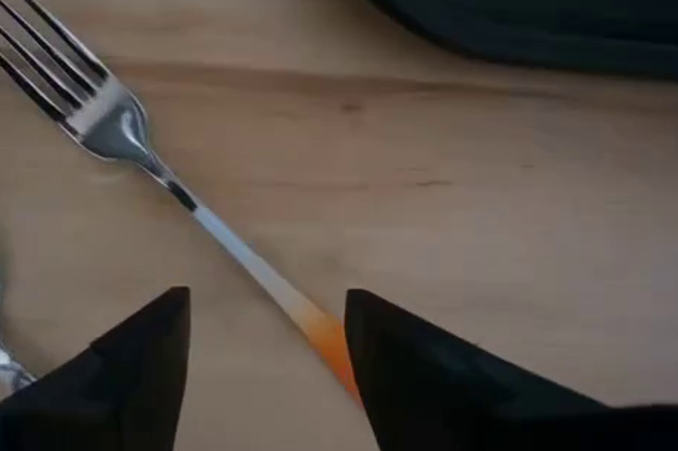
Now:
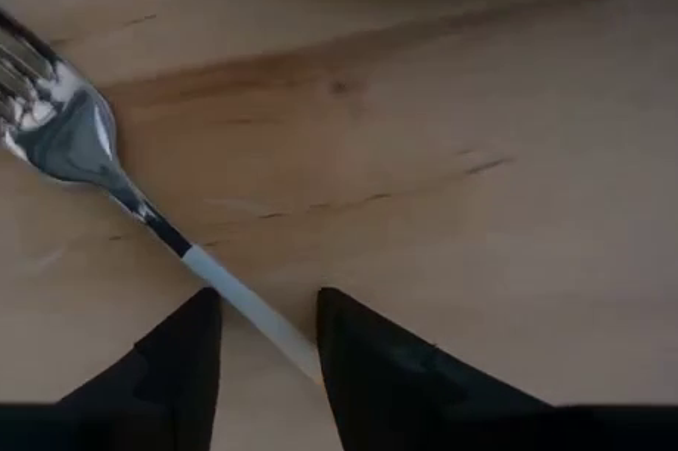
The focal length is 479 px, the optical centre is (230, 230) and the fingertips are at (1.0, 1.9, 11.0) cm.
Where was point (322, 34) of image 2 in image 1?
[340, 71]
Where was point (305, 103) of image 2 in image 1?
[321, 112]
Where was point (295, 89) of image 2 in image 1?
[313, 100]
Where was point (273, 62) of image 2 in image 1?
[298, 78]
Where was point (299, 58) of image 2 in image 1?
[319, 80]
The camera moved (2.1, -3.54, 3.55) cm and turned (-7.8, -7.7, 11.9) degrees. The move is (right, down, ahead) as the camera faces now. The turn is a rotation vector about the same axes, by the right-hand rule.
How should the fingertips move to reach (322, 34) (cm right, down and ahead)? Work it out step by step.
In image 1: (340, 71)
Lens distortion: small
Without the rotation = (340, 71) rotated by (7.8, 7.7, -11.9) degrees = (373, -42)
Parallax in y = -42 - 34 = -76 px
Pixels from centre = -42 - 230 = -272 px
Depth = (focal length * move down - pixels from centre * move ahead) / parallax = (479 * (-3.54) - (-272) * 3.55) / (-76) = (-1695.66 - (-965.6)) / (-76) = -730.06 / (-76) = 9.6 cm
Right of the camera = (x - centre x) * depth / focal length = (322 - 230) * 9.6 / 479 = 1.8 cm
Down from the camera = (y - centre y) * depth / focal length = (34 - 230) * 9.6 / 479 = -3.9 cm
Offset = (right, down, depth) - fingertips = (1.8, -3.9, 9.6) - (1.0, 1.9, 11.0) = (0.8, -5.8, -1.4) cm
Between the fingers? no
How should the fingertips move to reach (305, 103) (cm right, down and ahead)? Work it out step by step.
In image 1: (321, 112)
Lens distortion: small
Without the rotation = (321, 112) rotated by (7.8, 7.7, -11.9) degrees = (360, 10)
Parallax in y = 10 - 103 = -93 px
Pixels from centre = 10 - 230 = -220 px
Depth = (focal length * move down - pixels from centre * move ahead) / parallax = (479 * (-3.54) - (-220) * 3.55) / (-93) = (-1695.66 - (-781)) / (-93) = -914.66 / (-93) = 9.8 cm
Right of the camera = (x - centre x) * depth / focal length = (305 - 230) * 9.8 / 479 = 1.5 cm
Down from the camera = (y - centre y) * depth / focal length = (103 - 230) * 9.8 / 479 = -2.6 cm
Offset = (right, down, depth) - fingertips = (1.5, -2.6, 9.8) - (1.0, 1.9, 11.0) = (0.5, -4.5, -1.2) cm
Between the fingers? no
